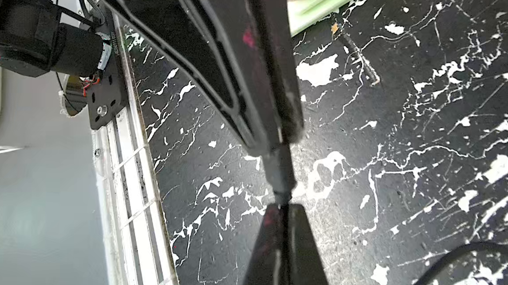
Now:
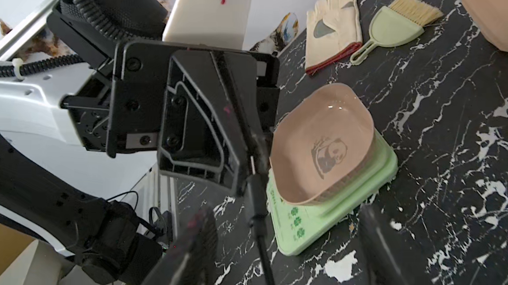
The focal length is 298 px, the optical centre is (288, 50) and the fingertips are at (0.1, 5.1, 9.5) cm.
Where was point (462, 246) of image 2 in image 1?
[485, 59]
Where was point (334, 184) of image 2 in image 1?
out of view
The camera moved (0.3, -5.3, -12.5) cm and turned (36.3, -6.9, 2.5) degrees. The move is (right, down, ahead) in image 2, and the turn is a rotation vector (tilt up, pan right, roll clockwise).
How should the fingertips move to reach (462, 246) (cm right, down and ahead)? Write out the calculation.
Match in image 1: (485, 59)
Lens distortion: small
Corrected for the turn = (485, 59) rotated by (-36.3, 6.9, -2.5) degrees = (613, 283)
Shift in x = 613 − 462 = 151 px
Pixels from centre = 613 − 288 = 325 px
Depth = (focal length × move right − pixels from centre × move ahead) / shift = (298 × 0.3 − 325 × (-12.5)) / 151 = (89.4 − (-4062.5)) / 151 = 4151.9 / 151 = 27.5 cm
Right of the camera ≈ 16.1 cm
Down from the camera ≈ 17.0 cm
From the fingertips = (right, down, depth) − fingertips = (16.1, 17.0, 27.5) − (0.1, 5.1, 9.5) = (16.0, 11.9, 18.0) cm
Between the fingers? no
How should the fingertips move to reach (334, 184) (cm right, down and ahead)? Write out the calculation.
Match in image 1: out of view, so can't triangulate
Estimated depth ≈ 32.1 cm
Right of the camera ≈ 4.9 cm
Down from the camera ≈ 13.5 cm
From the fingertips = (right, down, depth) − fingertips = (4.9, 13.5, 32.1) − (0.1, 5.1, 9.5) = (4.8, 8.4, 22.6) cm
Between the fingers? no
